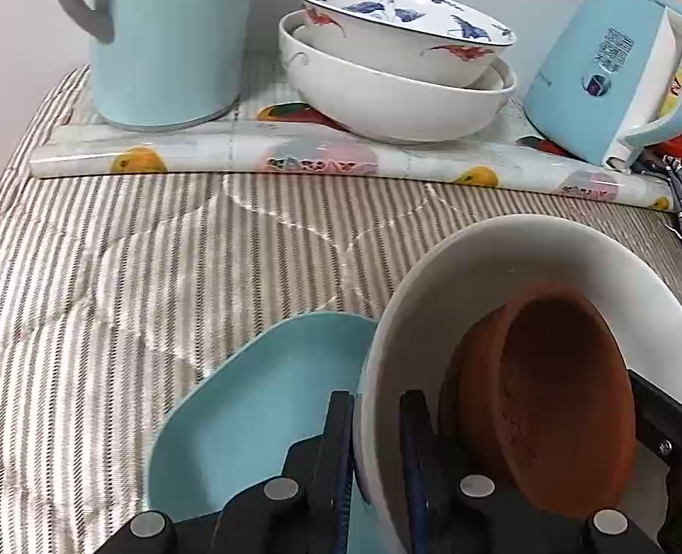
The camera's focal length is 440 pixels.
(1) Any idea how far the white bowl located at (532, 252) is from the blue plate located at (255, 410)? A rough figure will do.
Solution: 13 cm.
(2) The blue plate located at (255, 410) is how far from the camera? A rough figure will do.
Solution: 18 cm.
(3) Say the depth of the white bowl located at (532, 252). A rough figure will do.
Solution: 13 cm.
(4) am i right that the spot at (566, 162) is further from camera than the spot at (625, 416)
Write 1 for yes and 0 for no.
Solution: 1
